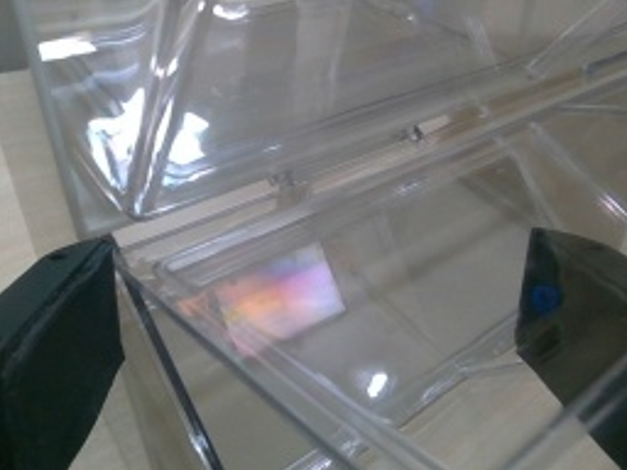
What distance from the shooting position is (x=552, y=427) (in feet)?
0.753

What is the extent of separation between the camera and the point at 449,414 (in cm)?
22.8

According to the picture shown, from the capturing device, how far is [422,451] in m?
0.214

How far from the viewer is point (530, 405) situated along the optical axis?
0.782ft

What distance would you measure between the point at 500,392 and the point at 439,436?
0.126ft

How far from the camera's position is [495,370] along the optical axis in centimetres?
24.7

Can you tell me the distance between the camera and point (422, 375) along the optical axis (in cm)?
23.9

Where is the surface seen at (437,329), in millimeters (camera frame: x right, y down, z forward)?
(58, 45, 257)

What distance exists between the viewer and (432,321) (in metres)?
0.260

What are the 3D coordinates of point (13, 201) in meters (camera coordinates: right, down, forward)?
(-0.168, -0.018, 0.282)

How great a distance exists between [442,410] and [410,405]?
13 millimetres

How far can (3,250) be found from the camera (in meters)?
0.257

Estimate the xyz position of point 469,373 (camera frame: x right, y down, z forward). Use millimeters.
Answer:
(68, 62, 243)

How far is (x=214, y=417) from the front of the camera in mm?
209
